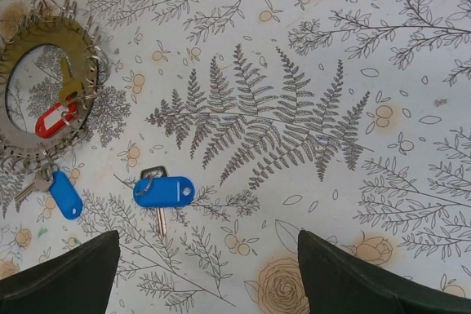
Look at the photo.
Question: Hey, the gripper's getting a bit close to the blue-tagged key located at column 68, row 201 — which way should it scoot sideways to back off?
Answer: right

Question: Tell me whether the blue-tagged key located at column 68, row 201 needs to go down or up in the image to reach the red-tagged key located at column 51, row 121.
Answer: up

Question: Keeping the gripper fixed, does the red-tagged key located at column 51, row 121 need to slide rightward to come in line with it? (Y/N)
Answer: Y

